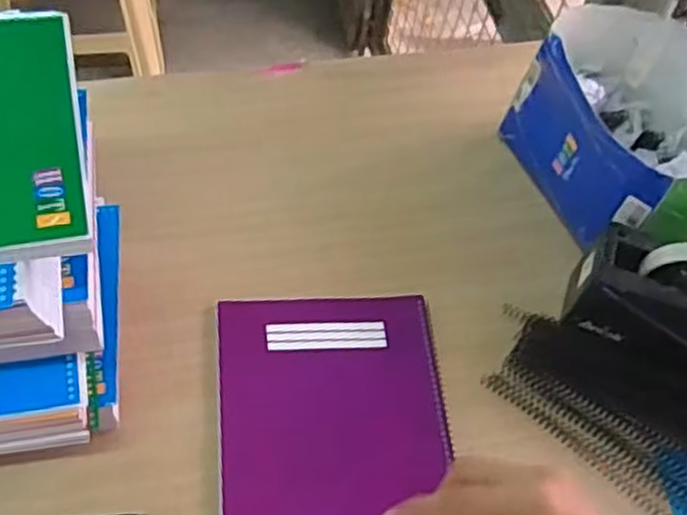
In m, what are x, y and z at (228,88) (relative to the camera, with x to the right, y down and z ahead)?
(-0.145, -0.205, 0.939)

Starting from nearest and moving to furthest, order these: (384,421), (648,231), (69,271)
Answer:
1. (69,271)
2. (384,421)
3. (648,231)

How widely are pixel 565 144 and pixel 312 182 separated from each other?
0.935 ft

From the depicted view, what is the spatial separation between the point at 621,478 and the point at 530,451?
0.295 feet

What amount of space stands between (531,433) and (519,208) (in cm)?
29.0

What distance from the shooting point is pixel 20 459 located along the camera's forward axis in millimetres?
596

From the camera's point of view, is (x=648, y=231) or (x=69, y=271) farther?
(x=648, y=231)

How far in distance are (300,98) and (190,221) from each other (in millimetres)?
231

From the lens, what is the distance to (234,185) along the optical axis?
870 millimetres

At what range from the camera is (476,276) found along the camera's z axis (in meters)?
0.843

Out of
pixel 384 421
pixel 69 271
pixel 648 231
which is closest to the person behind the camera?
pixel 69 271

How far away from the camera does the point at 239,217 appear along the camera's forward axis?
848 mm

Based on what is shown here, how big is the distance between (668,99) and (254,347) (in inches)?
23.08

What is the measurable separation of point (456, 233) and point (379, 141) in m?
0.156

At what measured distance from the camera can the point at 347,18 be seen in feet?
8.839

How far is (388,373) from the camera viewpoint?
28.52 inches

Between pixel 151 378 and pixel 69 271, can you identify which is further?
pixel 151 378

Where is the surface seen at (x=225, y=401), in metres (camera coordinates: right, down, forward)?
(-0.111, 0.134, 0.681)

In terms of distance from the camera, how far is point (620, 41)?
92.3 centimetres

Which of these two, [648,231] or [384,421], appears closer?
[384,421]

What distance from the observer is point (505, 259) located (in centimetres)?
85.6

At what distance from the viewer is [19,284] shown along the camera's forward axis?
1.479 feet

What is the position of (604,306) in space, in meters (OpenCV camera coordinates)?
(0.257, 0.052, 0.758)
